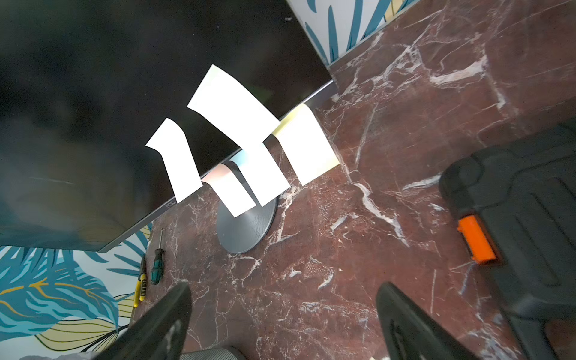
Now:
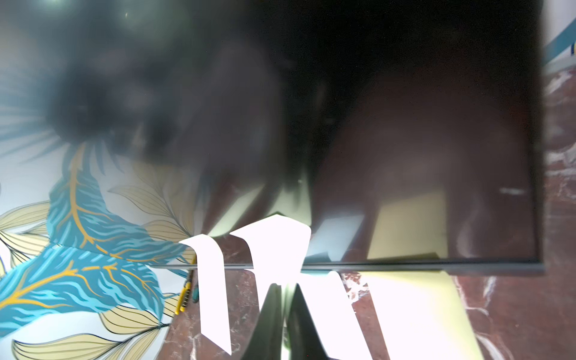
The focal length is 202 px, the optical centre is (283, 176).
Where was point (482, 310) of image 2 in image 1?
[355, 170]
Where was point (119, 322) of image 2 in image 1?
[65, 338]
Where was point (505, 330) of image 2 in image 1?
[365, 174]
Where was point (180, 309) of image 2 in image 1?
[139, 299]
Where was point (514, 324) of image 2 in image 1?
[368, 169]
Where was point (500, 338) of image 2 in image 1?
[363, 179]
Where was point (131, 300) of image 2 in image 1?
[75, 312]
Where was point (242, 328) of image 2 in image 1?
[208, 275]
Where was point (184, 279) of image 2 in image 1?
[137, 275]
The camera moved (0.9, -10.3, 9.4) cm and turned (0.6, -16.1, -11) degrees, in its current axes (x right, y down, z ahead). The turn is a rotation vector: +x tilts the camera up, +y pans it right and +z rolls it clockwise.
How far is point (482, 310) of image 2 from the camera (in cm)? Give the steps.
In image 1: (355, 170)
Lens distortion: small, but non-square pixels can throw off triangulation
Depth ≈ 20.8 cm
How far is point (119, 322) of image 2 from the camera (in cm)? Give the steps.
In image 1: (65, 338)
Lens distortion: small, but non-square pixels can throw off triangulation
Depth ≈ 63.7 cm
